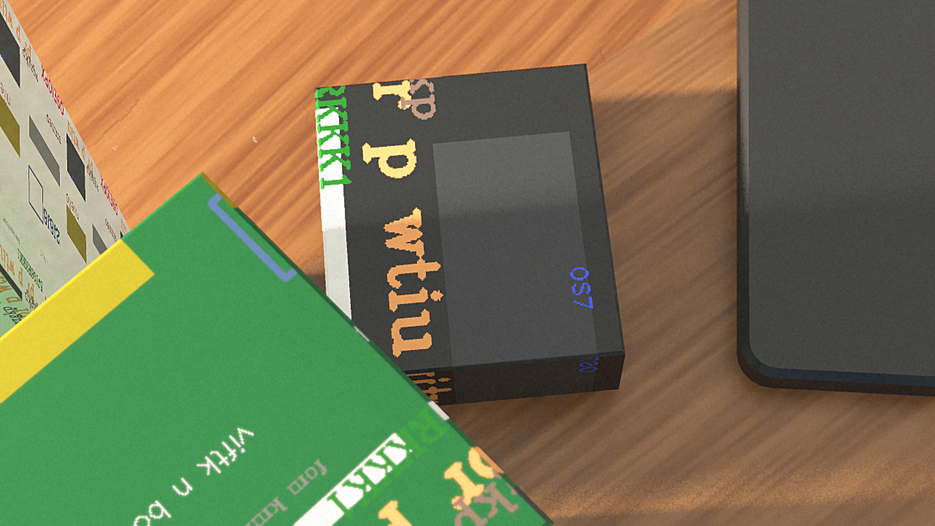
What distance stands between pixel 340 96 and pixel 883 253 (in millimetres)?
148

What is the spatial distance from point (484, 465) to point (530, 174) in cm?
22.0

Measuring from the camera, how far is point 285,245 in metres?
0.441

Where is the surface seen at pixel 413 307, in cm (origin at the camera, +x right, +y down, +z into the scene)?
(-1.3, 1.1, 40.1)

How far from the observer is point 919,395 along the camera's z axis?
417mm

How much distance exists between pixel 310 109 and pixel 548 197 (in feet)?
0.273

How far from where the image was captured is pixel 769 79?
0.443m

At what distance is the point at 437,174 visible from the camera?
41.5 centimetres

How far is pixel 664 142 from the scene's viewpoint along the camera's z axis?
0.449 meters

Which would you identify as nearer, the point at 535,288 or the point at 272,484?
the point at 272,484

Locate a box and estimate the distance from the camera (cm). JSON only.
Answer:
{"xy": [472, 231], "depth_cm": 40.9}

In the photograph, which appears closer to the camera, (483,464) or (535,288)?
(483,464)

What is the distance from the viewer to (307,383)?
20.6 centimetres

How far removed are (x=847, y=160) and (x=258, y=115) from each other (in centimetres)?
16.3

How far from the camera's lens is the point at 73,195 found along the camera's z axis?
1.114 feet

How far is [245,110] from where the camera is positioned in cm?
45.7

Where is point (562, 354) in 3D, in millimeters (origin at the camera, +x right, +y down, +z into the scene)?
(23, 22, 396)

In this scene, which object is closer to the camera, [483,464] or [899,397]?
[483,464]
